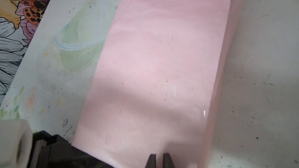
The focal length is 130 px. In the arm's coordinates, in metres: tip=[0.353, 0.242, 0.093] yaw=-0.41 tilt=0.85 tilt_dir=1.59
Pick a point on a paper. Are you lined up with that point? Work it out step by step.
Paper: at (157, 56)
Going straight down, the gripper lands at: (184, 146)
Offset right in the image: about -0.001 m
Offset up in the image: about 0.083 m
Image right, in the arm's axes = (cos(yaw), sin(yaw)) = (cos(-0.41), sin(-0.41)) = (0.917, -0.399)
Image up, in the arm's axes = (-sin(yaw), cos(yaw)) = (0.399, 0.917)
Move = offset right * image right + offset up * image up = -0.001 * (0.917, -0.399) + 0.083 * (0.399, 0.917) = (0.032, 0.077) m
Goal = tip + move = (0.353, 0.242) + (0.032, 0.077) = (0.385, 0.319) m
Length of the move = sqrt(0.032^2 + 0.077^2) = 0.083 m
Lined up (within 0.02 m)? 0.083 >= 0.02, so no
